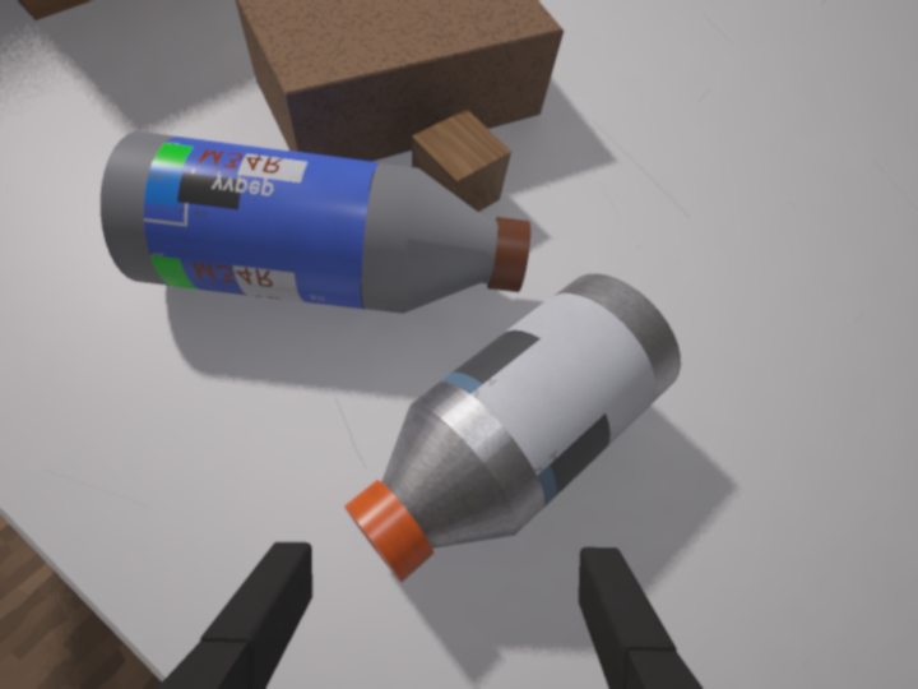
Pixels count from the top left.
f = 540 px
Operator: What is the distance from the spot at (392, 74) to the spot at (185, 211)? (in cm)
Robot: 11.1
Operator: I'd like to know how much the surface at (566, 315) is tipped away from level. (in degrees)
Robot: 29
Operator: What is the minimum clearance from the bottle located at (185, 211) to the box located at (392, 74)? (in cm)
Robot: 2.2
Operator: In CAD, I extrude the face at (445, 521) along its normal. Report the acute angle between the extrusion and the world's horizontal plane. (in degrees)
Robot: 42
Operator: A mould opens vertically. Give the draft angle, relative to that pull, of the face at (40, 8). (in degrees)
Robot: 0
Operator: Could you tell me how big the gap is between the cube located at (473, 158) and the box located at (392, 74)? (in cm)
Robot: 1.5
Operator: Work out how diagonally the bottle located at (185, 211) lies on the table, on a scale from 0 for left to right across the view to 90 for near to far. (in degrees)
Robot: 4
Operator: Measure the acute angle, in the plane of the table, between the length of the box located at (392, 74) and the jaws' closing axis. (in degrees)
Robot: 28
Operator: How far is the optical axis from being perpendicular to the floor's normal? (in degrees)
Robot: 63
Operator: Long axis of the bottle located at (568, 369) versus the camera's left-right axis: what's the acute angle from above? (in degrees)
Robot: 41
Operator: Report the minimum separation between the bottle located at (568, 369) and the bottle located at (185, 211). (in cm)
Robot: 1.1
